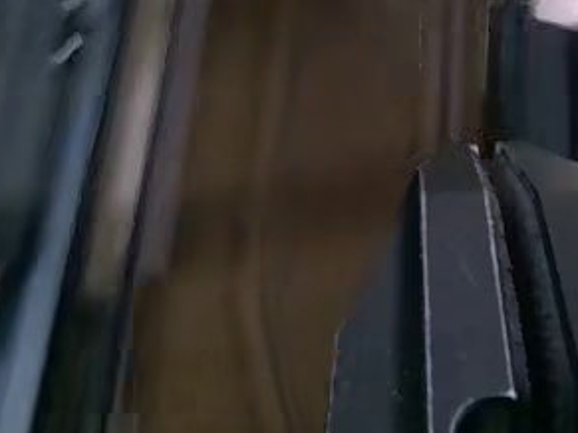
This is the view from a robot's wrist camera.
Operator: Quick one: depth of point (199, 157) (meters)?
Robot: 0.144 meters.
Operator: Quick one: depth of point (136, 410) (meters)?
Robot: 0.129 meters.
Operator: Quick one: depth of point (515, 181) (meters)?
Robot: 0.076 meters.
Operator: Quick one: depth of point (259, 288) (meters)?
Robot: 0.140 meters.
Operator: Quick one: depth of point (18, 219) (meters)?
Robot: 0.135 meters.
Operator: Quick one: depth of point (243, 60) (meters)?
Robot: 0.152 meters.
